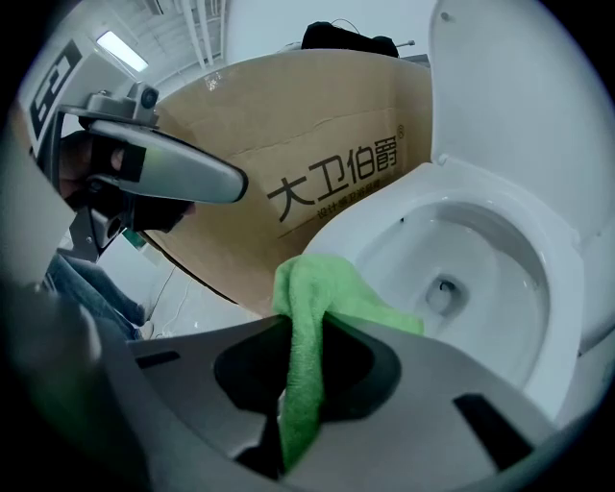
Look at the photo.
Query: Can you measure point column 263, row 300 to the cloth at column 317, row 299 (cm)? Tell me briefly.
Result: Looks like 35.9 cm.
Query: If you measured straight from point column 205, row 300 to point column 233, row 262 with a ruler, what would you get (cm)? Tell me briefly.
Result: 68.6 cm
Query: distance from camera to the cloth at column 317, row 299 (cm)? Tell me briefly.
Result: The cloth at column 317, row 299 sits about 9.5 cm away.
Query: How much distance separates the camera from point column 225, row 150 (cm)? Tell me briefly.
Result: Approximately 17.5 cm.
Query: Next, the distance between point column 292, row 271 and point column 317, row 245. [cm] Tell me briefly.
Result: Straight line: 7.4 cm.
